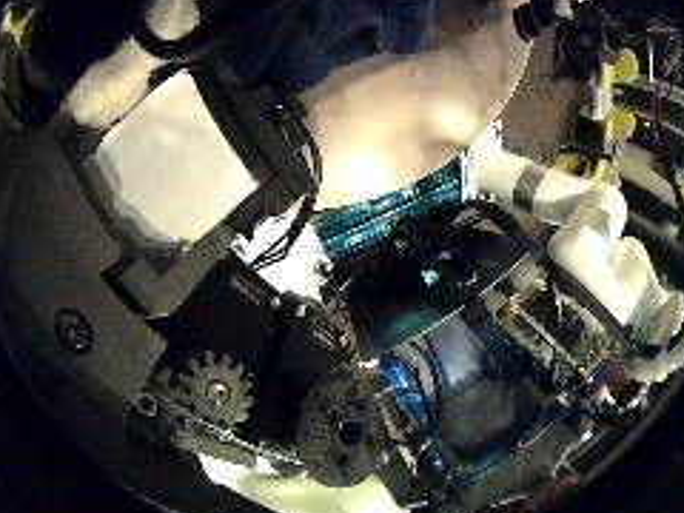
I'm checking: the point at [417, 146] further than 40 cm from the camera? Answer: No.
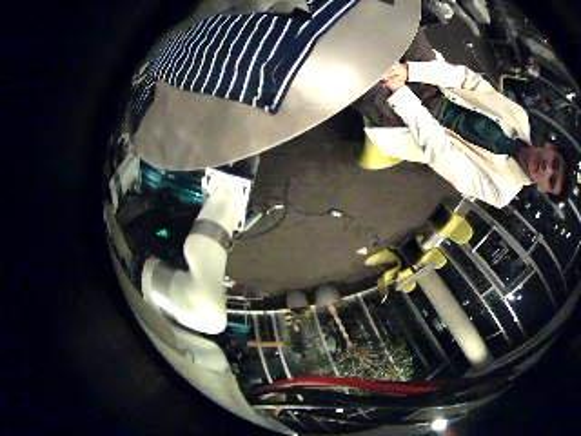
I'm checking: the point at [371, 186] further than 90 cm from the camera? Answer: Yes.
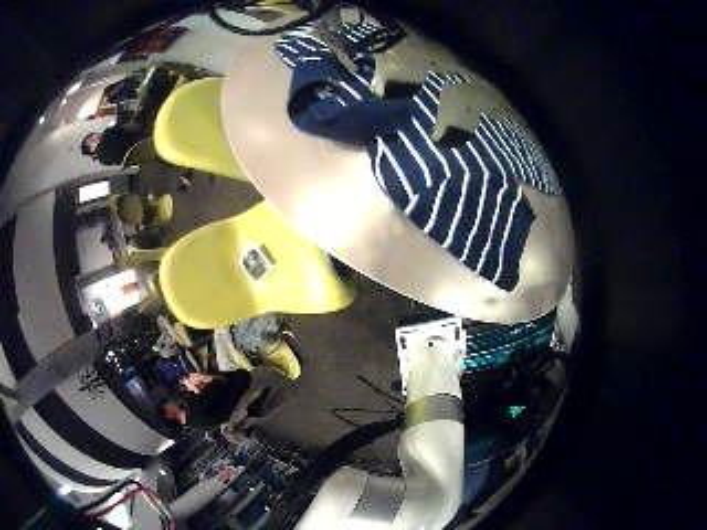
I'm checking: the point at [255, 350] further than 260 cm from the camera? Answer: No.
